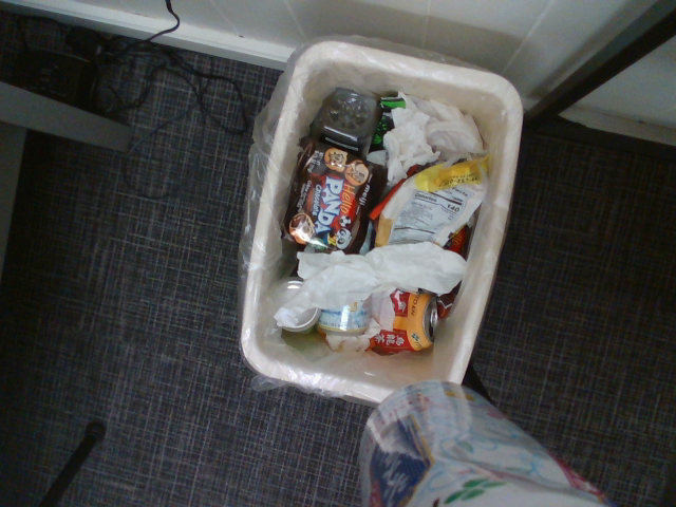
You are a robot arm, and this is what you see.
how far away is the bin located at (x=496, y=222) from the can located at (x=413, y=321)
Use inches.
6.4 in
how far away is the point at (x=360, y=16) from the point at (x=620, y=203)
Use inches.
20.4 in
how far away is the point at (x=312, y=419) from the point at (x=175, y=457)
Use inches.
9.4 in
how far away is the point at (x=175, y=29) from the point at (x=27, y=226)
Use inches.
16.3 in
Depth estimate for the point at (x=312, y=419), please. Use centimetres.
104.6 cm
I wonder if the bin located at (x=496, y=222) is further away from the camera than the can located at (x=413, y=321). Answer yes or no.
No
